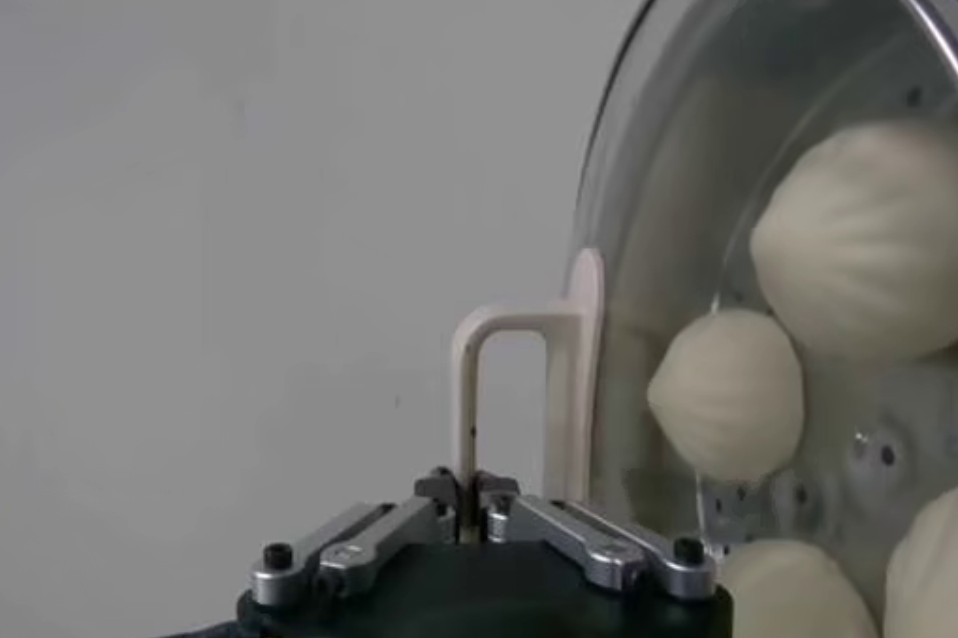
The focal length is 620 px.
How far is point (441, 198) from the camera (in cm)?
49.1
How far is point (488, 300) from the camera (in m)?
0.507
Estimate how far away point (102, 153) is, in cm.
49.0
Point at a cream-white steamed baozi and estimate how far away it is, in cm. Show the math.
Location: (883, 238)
Opposite edges: (851, 128), (912, 357)
Size in pixels = sqrt((912 - 851)**2 + (357 - 128)**2) = 237 px
Real size ~ 7.3 cm
Distance = focal length * real size / size in pixels = 620 * 7.3 / 237 = 19.1 cm
